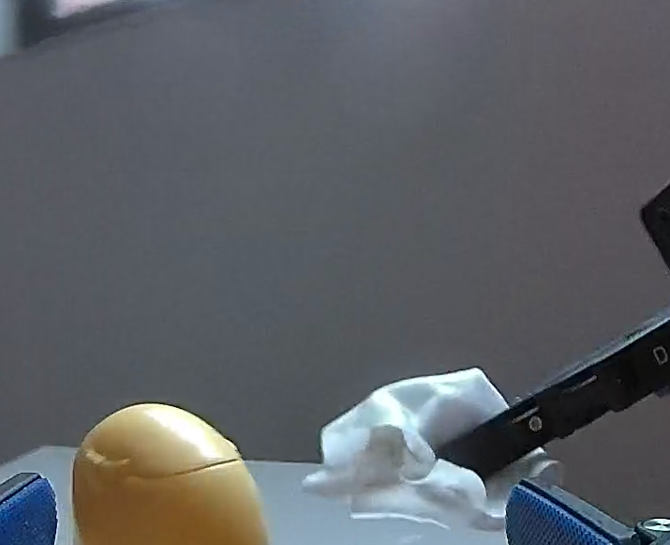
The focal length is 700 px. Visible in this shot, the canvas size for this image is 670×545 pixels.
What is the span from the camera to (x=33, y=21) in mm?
1144

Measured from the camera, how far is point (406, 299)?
891 millimetres

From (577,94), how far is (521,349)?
31.9 cm

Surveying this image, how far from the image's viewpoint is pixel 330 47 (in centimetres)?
90.2

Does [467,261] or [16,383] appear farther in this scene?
[16,383]

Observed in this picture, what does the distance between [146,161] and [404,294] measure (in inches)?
16.15

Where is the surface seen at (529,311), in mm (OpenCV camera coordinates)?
(238, 46, 847)

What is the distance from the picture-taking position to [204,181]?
3.159ft

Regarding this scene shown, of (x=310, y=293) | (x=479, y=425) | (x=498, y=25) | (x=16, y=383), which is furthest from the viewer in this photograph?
(x=16, y=383)

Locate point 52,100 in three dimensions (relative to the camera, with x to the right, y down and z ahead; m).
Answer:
(-0.436, -0.273, 1.028)

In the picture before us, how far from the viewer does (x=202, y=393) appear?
3.217 feet

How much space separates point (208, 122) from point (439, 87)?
317mm

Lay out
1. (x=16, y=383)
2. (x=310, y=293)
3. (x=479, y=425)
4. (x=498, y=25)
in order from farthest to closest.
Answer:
(x=16, y=383), (x=310, y=293), (x=498, y=25), (x=479, y=425)

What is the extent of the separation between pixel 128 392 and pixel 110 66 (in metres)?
0.489

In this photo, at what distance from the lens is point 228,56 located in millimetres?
944

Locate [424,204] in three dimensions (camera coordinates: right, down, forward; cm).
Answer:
(11.1, -8.5, 87.7)

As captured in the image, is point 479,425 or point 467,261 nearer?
point 479,425

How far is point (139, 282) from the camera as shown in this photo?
1.000m

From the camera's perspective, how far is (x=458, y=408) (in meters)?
0.256

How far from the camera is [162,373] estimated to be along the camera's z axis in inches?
39.27

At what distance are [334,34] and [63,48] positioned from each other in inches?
17.33

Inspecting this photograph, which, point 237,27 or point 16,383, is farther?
point 16,383
